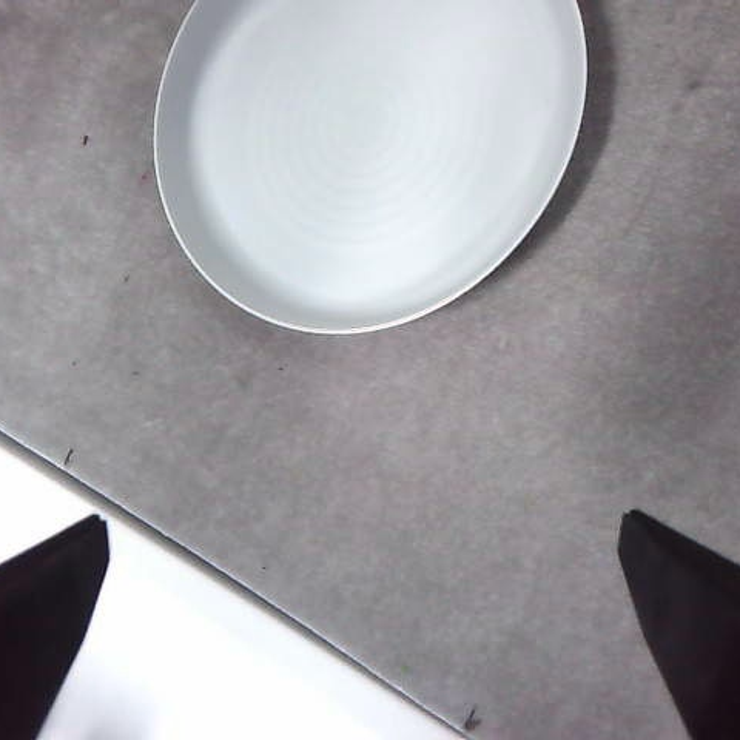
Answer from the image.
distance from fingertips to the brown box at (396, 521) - not in this picture
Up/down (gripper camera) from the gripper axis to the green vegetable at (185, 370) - can't see any green vegetable
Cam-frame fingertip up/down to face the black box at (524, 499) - not in view
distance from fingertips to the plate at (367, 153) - 208mm
